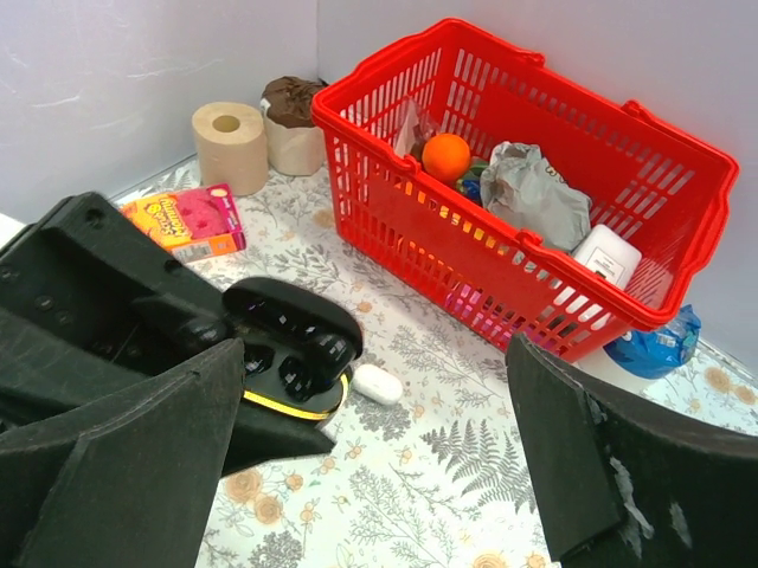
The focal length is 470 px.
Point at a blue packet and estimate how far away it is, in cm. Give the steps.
Position in the image: (656, 346)
Edge pixels: (621, 367), (701, 328)
Span in the image = sqrt((701 - 621)**2 + (367 - 328)**2) = 89 px
Actual span ~ 10.6 cm
Distance from the camera = focal length * actual span / span in the image = 470 * 10.6 / 89 = 56.0 cm
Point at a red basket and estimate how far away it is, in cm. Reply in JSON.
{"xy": [415, 237], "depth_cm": 59.6}
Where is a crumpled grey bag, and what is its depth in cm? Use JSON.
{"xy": [533, 195], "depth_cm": 63.5}
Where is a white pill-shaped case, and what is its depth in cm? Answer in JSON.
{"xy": [377, 381], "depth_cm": 58.6}
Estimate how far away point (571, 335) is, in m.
0.527
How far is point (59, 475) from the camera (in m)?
0.063
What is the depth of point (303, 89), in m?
0.736
